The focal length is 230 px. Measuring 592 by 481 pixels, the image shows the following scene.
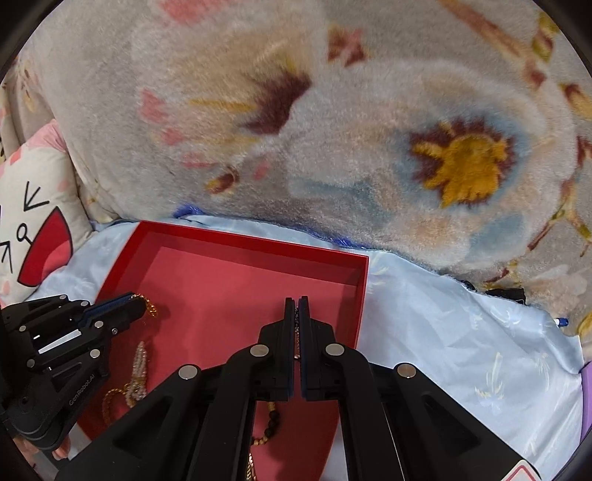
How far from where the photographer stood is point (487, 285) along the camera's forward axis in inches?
7.49

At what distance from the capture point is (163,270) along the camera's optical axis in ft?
0.760

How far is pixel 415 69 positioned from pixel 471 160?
0.060 m

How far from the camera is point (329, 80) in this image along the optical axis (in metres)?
0.099

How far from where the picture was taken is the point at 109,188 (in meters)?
0.266

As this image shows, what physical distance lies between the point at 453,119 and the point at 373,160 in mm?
59

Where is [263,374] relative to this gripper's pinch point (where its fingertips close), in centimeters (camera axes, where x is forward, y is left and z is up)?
(-5.8, 1.3, -0.7)

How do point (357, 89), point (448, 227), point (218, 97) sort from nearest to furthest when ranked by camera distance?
point (357, 89) → point (218, 97) → point (448, 227)

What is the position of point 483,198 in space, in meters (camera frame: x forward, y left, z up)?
(0.112, -0.124, 0.033)

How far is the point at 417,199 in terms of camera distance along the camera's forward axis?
13.9 cm

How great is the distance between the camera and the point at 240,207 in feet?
0.734

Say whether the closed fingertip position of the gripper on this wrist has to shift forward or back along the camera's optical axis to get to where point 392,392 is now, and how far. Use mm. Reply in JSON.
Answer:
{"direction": "back", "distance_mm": 68}

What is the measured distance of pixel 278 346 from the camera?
0.084 m

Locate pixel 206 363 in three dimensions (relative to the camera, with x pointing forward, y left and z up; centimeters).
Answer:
(17.1, 7.9, -10.1)

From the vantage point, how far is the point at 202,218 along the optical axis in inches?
9.99

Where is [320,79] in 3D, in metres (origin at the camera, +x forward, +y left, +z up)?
(0.100, -0.013, 0.092)

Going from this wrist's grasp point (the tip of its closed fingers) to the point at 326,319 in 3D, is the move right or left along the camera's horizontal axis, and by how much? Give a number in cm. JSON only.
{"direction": "right", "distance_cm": 2.4}

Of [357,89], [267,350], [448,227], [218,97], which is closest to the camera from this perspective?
[267,350]

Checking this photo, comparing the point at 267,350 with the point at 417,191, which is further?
the point at 417,191

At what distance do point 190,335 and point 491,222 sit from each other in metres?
0.272

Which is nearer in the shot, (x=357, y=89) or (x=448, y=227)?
(x=357, y=89)

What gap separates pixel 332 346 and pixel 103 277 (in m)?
0.337

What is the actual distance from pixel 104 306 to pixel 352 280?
0.657ft

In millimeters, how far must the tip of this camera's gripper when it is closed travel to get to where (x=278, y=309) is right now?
71

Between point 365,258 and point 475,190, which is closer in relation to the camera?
point 475,190

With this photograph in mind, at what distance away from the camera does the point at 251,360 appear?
0.072m

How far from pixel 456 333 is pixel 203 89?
0.886 ft
